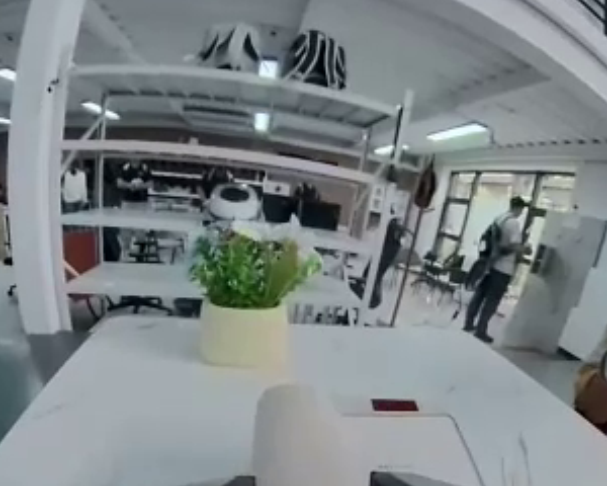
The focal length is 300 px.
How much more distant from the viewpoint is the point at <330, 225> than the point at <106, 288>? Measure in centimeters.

90

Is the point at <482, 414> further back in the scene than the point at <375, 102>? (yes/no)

no

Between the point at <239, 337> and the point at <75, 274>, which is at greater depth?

point at <75, 274>

